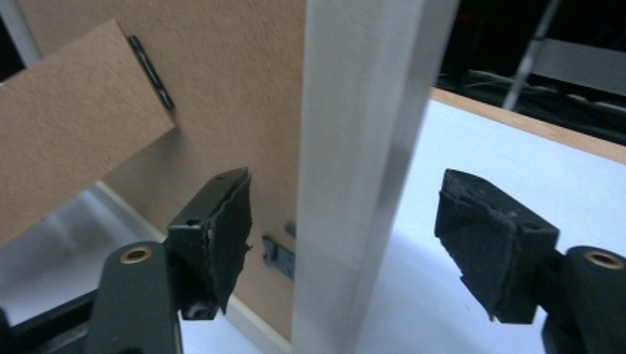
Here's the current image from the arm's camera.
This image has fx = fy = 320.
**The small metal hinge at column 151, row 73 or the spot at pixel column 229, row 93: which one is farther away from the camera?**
The small metal hinge at column 151, row 73, I'd say.

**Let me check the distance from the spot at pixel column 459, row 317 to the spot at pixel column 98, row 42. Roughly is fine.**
I get 23cm.

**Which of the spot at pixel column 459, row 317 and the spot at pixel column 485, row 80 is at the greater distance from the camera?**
The spot at pixel column 485, row 80 lies farther out.

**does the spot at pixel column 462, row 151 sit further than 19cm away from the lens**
yes

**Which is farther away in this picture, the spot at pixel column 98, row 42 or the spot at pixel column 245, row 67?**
The spot at pixel column 98, row 42 sits farther back.

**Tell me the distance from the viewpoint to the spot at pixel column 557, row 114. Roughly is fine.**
Maybe 162cm.

